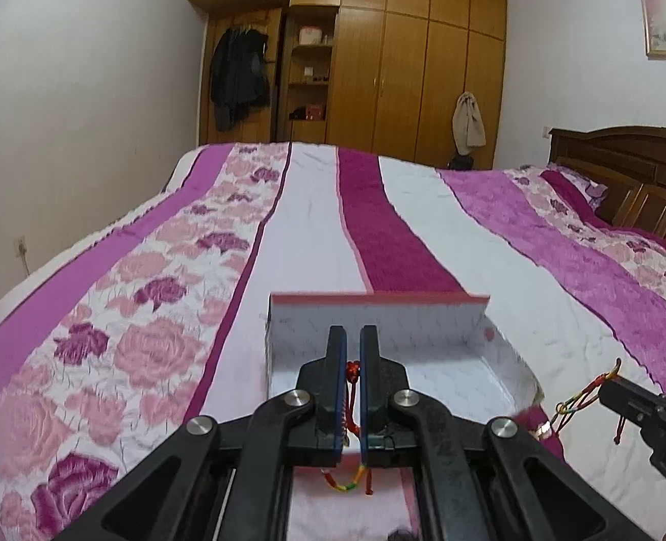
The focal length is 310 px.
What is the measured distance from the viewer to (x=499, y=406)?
0.962 ft

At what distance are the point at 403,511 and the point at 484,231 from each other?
822 millimetres

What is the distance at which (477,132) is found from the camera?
233.5cm

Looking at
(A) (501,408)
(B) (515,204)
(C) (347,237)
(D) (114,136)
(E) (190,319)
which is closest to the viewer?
(A) (501,408)

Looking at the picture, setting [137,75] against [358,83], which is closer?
[137,75]

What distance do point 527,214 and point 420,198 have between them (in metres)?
0.473

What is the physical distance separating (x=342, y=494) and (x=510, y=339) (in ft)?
1.064

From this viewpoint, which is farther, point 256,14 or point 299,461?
point 256,14

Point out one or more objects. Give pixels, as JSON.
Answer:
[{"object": "red cord bracelet", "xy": [352, 374]}, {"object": "headboard", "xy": [663, 190]}]

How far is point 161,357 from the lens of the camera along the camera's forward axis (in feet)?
1.045

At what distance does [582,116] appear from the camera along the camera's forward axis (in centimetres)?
134.3

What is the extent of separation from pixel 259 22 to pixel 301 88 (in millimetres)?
851

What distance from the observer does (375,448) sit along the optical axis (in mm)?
67

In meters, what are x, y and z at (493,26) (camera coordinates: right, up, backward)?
(1.432, 2.224, -1.923)

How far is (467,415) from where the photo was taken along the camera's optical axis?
28.4 cm

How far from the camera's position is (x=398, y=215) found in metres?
0.905

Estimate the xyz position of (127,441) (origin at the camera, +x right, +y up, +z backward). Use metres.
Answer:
(-0.191, -0.158, -0.211)

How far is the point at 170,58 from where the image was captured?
190.7cm
